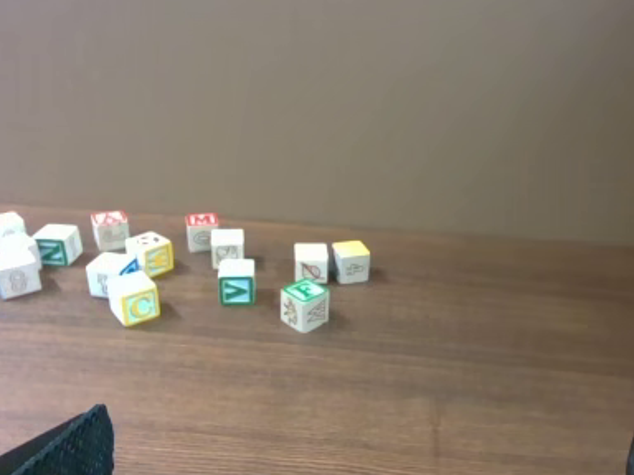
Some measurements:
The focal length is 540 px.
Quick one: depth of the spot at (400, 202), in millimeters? Around 625 millimeters.
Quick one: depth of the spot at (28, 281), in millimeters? Around 483 millimeters.
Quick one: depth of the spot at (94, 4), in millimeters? Around 567 millimeters.
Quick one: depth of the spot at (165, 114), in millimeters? Around 607 millimeters.
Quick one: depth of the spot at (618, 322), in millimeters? Around 464 millimeters.
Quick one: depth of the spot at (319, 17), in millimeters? Around 549 millimeters.
